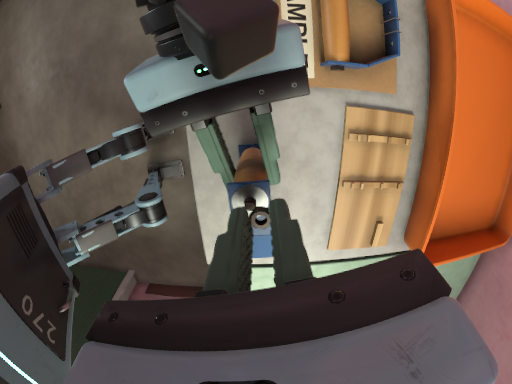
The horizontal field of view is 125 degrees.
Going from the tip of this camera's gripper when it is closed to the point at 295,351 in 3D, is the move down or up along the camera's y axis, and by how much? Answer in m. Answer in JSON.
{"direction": "down", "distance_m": 0.019}

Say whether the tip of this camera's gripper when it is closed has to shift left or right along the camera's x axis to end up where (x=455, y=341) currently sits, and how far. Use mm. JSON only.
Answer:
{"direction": "right", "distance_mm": 38}

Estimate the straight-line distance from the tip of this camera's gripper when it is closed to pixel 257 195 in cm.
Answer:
1.7

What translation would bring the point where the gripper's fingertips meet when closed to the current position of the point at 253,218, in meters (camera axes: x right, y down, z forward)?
(-0.005, 0.001, -0.005)

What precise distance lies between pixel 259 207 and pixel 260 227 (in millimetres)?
13

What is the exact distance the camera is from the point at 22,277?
226 millimetres

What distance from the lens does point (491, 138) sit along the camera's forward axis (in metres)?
0.246

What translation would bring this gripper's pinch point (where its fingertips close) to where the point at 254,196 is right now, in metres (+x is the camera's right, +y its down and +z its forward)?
(-0.004, -0.013, 0.012)

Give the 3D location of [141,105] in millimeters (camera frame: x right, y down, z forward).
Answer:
(-73, -55, 131)

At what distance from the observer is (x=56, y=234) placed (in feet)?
1.634

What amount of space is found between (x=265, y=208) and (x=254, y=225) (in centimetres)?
1.3

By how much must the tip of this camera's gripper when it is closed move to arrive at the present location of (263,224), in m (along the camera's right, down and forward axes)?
(0.002, 0.005, -0.003)

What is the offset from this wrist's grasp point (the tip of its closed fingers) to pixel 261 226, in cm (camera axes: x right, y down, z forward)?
(0.0, 0.6, -0.3)

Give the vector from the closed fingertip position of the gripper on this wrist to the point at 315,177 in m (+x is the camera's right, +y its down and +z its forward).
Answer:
(0.070, -0.034, 0.131)

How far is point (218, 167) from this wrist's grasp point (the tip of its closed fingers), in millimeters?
62

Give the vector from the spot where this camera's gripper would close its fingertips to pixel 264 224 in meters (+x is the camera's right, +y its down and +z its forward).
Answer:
(0.002, 0.005, -0.003)

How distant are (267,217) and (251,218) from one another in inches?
0.40

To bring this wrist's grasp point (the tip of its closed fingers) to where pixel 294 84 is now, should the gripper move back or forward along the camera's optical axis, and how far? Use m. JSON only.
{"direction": "back", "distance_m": 0.020}

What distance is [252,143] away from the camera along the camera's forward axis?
0.875ft

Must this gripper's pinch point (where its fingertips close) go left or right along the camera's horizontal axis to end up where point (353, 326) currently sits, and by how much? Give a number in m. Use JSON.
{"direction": "right", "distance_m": 0.019}
